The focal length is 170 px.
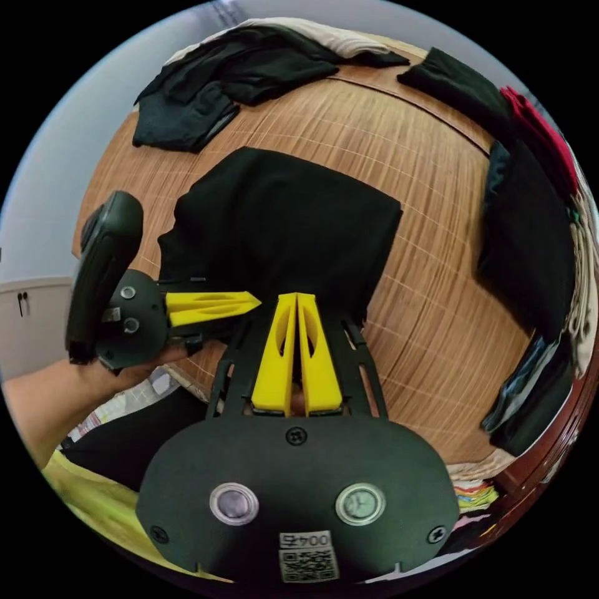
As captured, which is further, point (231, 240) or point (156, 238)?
point (156, 238)

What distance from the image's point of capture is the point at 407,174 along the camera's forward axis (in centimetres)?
19.9

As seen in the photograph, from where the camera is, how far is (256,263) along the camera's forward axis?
0.22 m

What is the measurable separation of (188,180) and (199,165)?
3.8cm

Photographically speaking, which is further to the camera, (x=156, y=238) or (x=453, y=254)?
(x=156, y=238)

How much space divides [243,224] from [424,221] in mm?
261

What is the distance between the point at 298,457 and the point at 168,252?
333mm

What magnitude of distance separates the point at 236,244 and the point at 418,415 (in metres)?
0.41

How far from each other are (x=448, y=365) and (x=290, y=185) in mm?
360

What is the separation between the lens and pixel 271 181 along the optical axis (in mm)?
191

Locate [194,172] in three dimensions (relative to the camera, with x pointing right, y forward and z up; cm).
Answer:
(-20.9, 24.8, 26.0)

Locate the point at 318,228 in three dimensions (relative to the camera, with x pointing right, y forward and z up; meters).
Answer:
(0.021, 0.190, 0.089)

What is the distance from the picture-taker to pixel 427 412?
227mm

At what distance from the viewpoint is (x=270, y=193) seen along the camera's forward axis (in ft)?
0.64

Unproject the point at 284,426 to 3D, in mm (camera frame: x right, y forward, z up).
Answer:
(-5, 47, -38)

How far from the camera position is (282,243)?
0.20 metres

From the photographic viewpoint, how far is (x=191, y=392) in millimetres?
290

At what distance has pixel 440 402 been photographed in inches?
8.74

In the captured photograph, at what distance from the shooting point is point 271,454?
4.0 cm

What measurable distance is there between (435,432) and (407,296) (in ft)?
0.95

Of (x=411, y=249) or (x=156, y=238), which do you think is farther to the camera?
(x=156, y=238)
